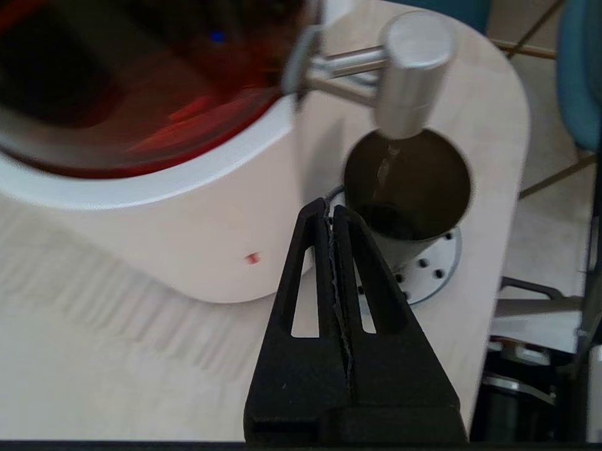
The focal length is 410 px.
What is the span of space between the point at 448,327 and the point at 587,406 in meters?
0.162

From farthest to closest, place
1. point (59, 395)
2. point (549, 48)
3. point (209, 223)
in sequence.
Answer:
point (549, 48)
point (59, 395)
point (209, 223)

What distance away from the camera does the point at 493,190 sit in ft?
1.369

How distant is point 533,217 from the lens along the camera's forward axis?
1156 mm

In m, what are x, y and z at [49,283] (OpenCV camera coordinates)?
(-0.264, 0.061, 0.421)

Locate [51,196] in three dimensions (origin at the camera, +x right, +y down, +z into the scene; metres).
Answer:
(-0.105, -0.012, 0.169)

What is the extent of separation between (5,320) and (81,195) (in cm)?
34.0

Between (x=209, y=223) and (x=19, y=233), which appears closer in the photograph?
(x=209, y=223)

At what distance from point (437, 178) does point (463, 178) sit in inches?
0.77

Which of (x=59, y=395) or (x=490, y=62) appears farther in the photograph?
(x=490, y=62)

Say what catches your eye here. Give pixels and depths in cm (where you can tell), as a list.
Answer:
- tap (410, 76): 15.6 cm
- cup (408, 181)

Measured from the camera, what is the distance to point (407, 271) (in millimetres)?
348

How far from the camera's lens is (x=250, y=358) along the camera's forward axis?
0.377 meters

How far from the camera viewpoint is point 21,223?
45.0cm

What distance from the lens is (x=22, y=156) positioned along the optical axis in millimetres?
176

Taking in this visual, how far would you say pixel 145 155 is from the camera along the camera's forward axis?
170mm

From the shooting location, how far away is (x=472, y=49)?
0.479 meters

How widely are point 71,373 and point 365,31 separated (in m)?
0.500
